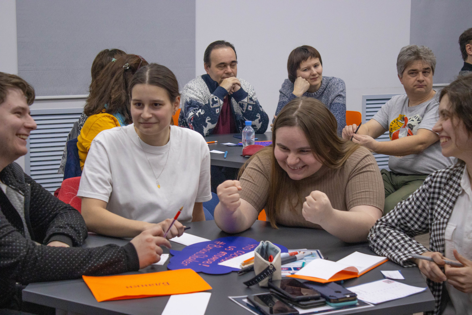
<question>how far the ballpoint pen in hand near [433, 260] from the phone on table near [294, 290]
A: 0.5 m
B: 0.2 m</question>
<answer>A</answer>
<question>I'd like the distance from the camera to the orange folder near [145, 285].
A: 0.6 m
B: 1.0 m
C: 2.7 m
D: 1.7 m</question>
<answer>D</answer>
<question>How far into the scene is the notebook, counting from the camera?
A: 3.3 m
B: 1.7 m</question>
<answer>B</answer>
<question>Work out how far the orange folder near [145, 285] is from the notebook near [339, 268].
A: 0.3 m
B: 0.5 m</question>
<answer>B</answer>
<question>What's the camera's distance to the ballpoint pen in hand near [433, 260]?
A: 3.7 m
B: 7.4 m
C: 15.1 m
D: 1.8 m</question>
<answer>D</answer>
